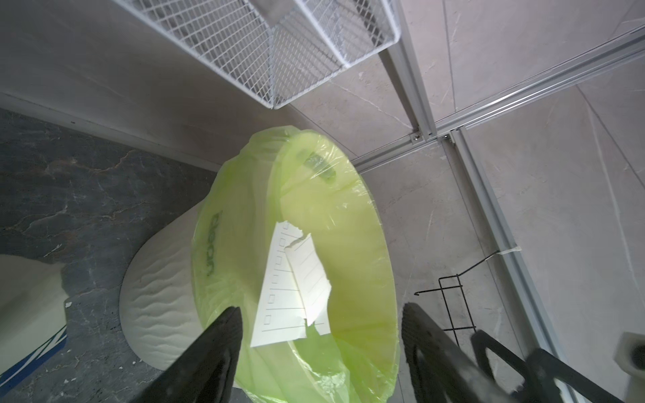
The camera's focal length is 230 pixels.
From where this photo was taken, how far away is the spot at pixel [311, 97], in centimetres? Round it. 39 centimetres.
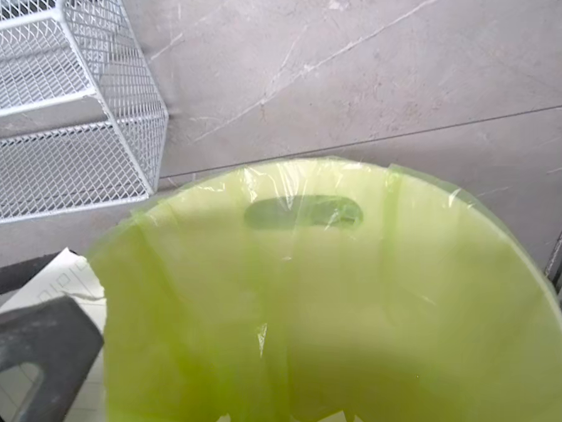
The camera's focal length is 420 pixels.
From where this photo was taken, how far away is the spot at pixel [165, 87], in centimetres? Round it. 38 centimetres.
